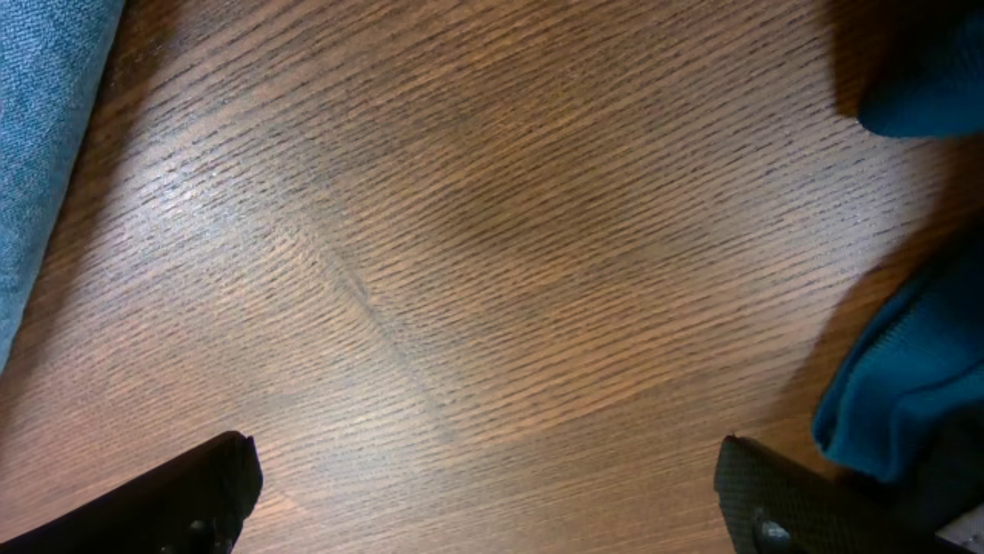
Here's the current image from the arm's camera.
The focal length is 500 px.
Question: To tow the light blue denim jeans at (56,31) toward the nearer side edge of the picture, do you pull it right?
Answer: no

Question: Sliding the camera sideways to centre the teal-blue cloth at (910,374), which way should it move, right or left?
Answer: right

